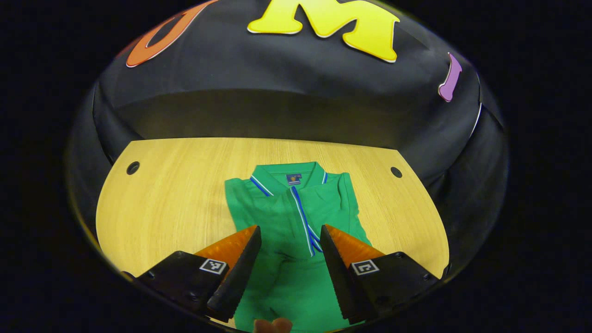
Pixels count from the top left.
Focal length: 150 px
How far does the camera sit from the surface at [256, 239]? Reply in plain English.
Answer: Somewhere near 0.125 m.
How far does the camera sit from the surface at [329, 240]? Reply in plain English.
Answer: Somewhere near 0.113 m.
How far does the camera sit from the surface at [360, 66]? Reply in plain English.
Answer: Somewhere near 0.231 m.
How far does the camera sit from the surface at [316, 77]? Reply in plain English.
Answer: Somewhere near 0.255 m.
How far does the camera sit from the surface at [220, 101]? Reply in plain English.
Answer: Somewhere near 0.271 m.
How far does the camera sit from the surface at [355, 147]? Reply in plain English.
Answer: Somewhere near 0.444 m.
distance the surface at [220, 101] and the surface at [329, 240]
Reply in plain English.
Answer: Roughly 0.351 m.
